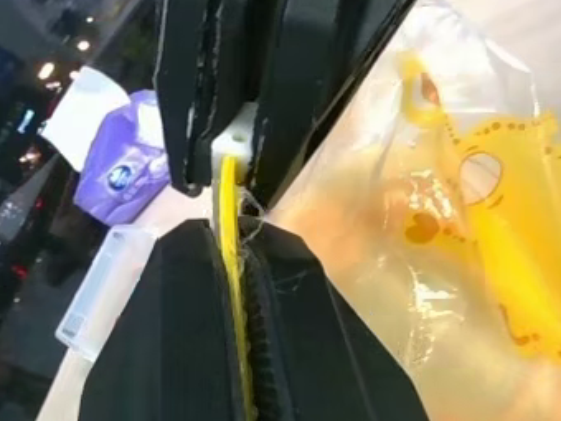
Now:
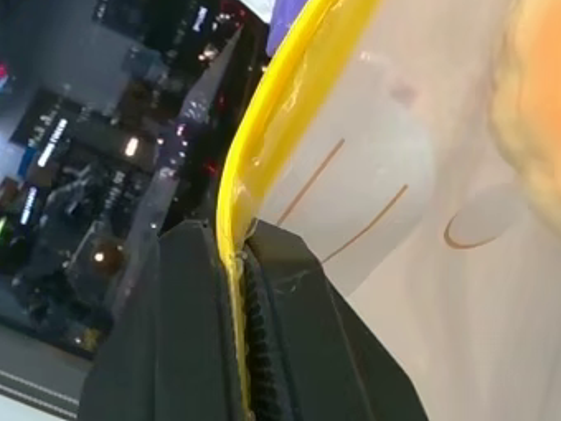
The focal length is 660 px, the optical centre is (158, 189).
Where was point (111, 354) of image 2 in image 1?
on the gripper
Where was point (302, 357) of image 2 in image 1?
on the gripper
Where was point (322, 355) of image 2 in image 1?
on the gripper
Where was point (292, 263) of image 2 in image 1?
on the gripper
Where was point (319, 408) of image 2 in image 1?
on the gripper
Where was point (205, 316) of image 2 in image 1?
on the gripper
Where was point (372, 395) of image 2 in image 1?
on the gripper
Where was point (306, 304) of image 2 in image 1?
on the gripper
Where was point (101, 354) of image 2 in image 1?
on the gripper
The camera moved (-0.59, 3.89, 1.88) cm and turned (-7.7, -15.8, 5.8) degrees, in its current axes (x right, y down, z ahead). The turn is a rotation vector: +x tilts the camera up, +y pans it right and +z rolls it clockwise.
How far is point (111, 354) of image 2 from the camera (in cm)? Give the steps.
Match in image 1: it moves with the camera, so can't triangulate
Estimated depth ≈ 7.1 cm
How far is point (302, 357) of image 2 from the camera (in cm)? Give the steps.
Match in image 1: it moves with the camera, so can't triangulate
Estimated depth ≈ 6.7 cm
